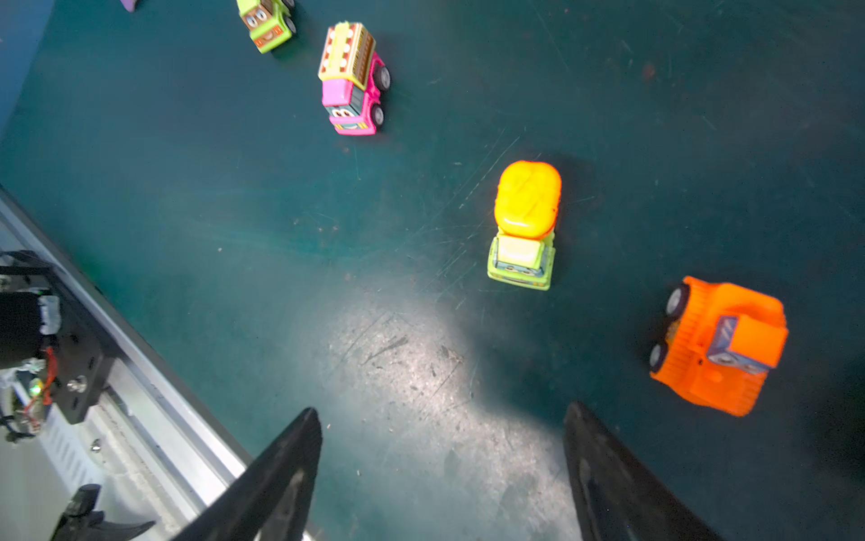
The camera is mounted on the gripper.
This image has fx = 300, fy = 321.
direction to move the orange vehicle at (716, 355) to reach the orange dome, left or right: left
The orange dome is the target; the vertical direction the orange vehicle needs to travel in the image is up.
